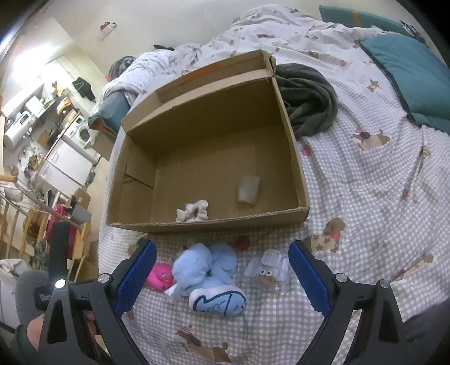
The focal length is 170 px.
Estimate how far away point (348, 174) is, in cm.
20.7
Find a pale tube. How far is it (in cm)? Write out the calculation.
Position in the image: (248, 189)
Opposite edges: (245, 203), (251, 175)
Apparent size = sqrt((251 - 245)^2 + (203 - 175)^2) = 29 px
Physical size ≈ 4.2 cm
Distance = focal length * physical size / apparent size = 170 * 4.2 / 29 = 24.6 cm
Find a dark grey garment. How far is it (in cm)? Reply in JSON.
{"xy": [309, 98], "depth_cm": 24.5}
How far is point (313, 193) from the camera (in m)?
0.22
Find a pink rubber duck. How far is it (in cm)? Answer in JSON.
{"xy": [161, 276], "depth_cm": 20.8}
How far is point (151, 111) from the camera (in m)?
0.36
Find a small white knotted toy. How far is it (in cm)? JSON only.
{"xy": [193, 211], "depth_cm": 26.7}
